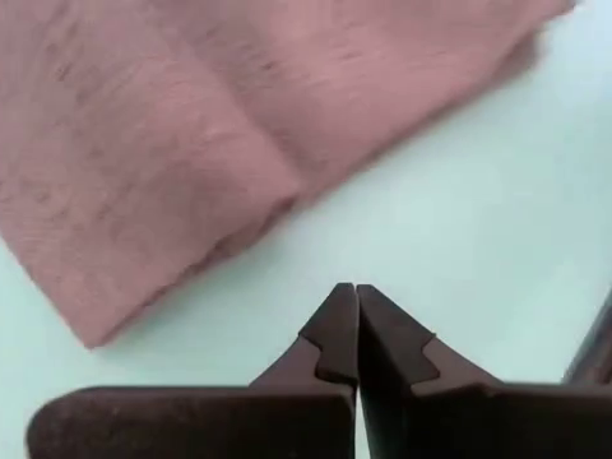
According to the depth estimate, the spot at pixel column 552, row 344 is 7.2 inches from the camera.
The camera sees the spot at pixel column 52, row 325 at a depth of 6.5 inches.
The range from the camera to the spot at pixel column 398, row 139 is 7.4 inches.
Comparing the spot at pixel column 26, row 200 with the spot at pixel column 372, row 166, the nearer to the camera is the spot at pixel column 26, row 200.
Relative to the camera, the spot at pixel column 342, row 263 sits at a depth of 7.1 inches.
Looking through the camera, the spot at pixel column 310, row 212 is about 7.2 inches away.
